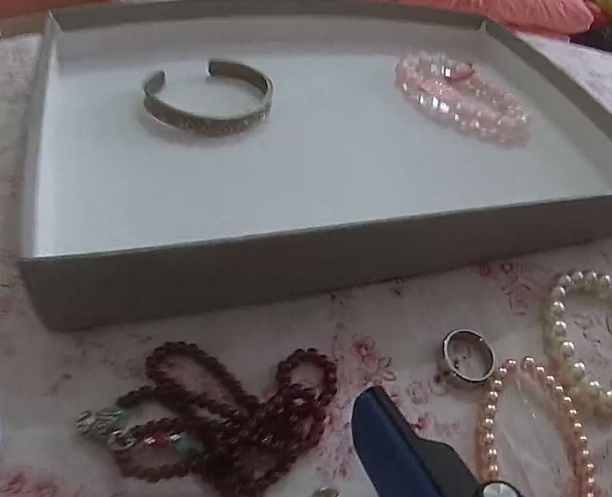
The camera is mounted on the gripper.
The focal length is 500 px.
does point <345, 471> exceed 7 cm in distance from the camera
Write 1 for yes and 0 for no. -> 1
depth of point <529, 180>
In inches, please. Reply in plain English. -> The distance from the camera to point <529, 180> is 9.8 in.
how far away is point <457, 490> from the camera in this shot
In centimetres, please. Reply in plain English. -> Relative to the camera, point <457, 490> sits at a depth of 7.9 cm.
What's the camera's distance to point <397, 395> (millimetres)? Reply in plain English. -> In this image, the depth of point <397, 395> is roughly 152 mm.
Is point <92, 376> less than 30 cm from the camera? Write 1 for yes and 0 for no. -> 1
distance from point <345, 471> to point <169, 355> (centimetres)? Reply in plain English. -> The straight-line distance between point <345, 471> and point <169, 355> is 6.5 cm.
